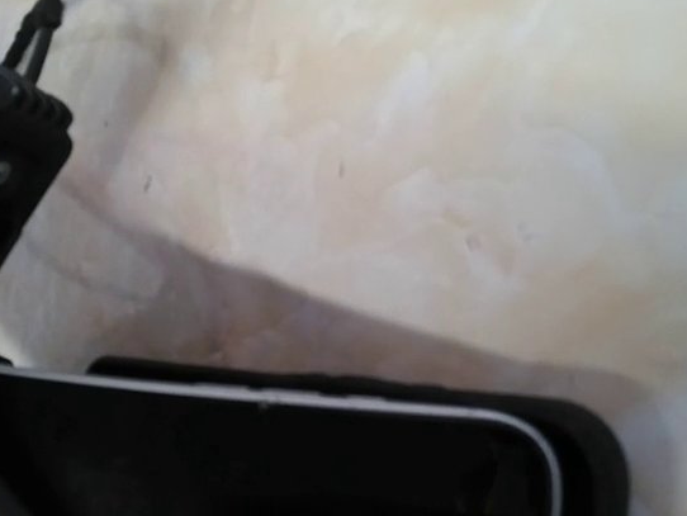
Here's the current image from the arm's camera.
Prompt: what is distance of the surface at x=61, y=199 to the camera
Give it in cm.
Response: 22.3 centimetres.

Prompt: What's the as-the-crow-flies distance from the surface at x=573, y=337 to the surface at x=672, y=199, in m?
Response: 0.028 metres.

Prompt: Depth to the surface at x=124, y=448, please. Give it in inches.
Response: 4.7 inches.

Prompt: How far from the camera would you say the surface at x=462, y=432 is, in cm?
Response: 10.2 centimetres.

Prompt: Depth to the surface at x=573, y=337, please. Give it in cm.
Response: 10.7 centimetres.

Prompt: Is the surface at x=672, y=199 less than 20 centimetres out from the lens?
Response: Yes.

